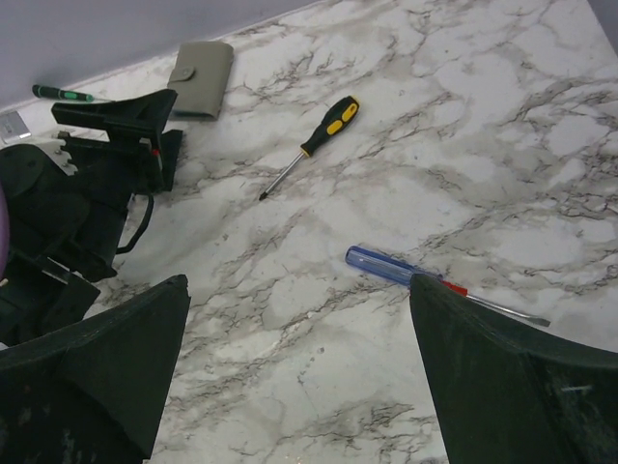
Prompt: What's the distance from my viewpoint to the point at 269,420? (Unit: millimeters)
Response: 375

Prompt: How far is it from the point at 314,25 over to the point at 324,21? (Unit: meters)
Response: 0.015

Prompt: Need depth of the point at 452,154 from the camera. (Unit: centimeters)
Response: 40.7

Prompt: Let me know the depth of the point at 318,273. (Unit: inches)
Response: 15.9

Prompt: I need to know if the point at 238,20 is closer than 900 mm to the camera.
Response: yes

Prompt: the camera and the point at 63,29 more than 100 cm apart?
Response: no

